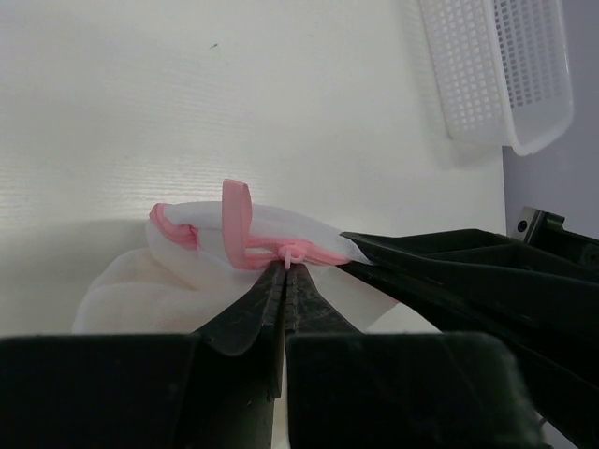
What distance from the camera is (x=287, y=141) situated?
1.199 feet

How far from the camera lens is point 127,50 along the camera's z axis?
0.896 ft

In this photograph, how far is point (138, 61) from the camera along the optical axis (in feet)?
0.909

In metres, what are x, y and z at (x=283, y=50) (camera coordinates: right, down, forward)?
(-0.019, -0.179, 0.364)

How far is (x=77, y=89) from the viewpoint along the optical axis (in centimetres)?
25.2

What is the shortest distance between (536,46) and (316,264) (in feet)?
2.212

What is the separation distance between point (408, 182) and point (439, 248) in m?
0.332

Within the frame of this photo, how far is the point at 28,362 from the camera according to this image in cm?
3.2

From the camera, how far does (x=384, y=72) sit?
46.2 cm

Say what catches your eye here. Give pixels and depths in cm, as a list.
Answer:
- basket (496, 75): 44.7 cm

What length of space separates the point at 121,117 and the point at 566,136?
710mm

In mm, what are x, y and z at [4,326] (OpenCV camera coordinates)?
(-185, 60, 225)

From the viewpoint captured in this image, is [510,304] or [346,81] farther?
[346,81]

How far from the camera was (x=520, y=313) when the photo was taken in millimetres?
127

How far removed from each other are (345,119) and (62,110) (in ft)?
0.911

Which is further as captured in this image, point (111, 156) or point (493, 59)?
point (493, 59)

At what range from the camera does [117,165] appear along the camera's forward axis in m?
0.268

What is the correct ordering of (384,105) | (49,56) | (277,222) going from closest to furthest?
(277,222), (49,56), (384,105)
